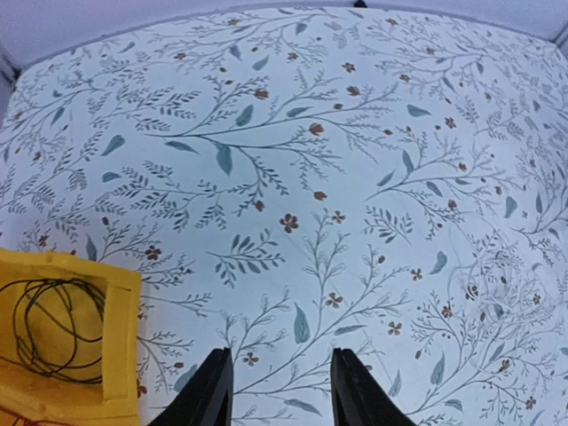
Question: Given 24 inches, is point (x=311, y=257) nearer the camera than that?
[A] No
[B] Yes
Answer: [B]

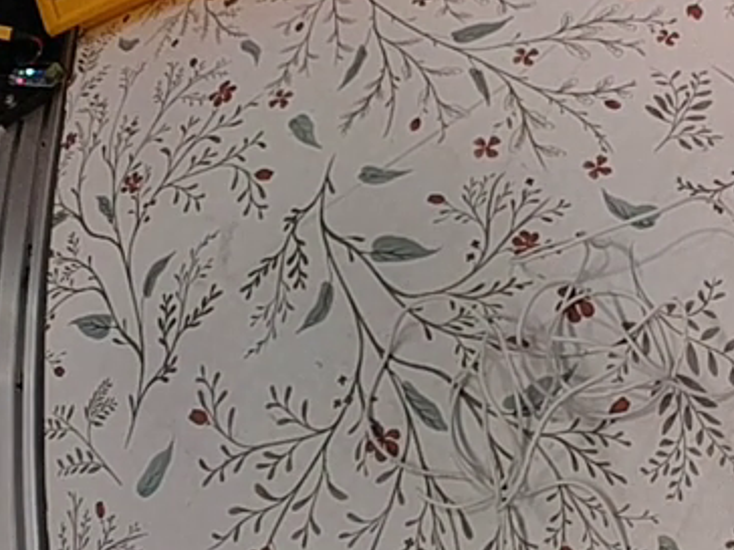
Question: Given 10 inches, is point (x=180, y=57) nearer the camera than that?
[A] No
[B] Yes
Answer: [A]

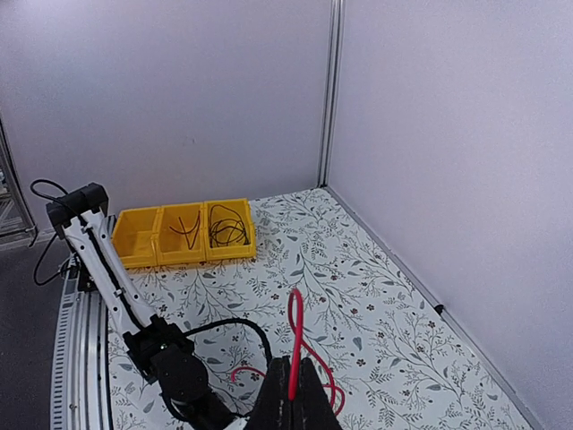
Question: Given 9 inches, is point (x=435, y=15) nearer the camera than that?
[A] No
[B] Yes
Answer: [A]

